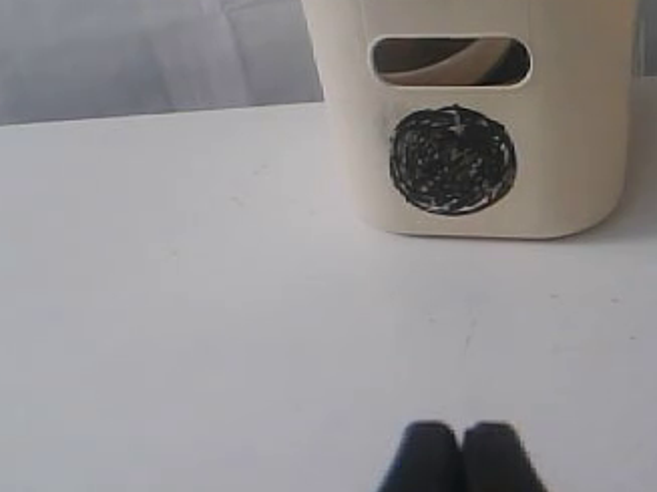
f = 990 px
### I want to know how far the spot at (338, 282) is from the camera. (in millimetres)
Its depth is about 514 millimetres.

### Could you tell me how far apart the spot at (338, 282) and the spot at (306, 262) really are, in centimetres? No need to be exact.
Roughly 3 centimetres in a straight line.

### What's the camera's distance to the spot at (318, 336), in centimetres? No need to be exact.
It's roughly 47 centimetres from the lens.

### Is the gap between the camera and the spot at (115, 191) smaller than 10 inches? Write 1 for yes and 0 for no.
0

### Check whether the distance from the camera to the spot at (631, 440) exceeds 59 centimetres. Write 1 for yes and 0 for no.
0

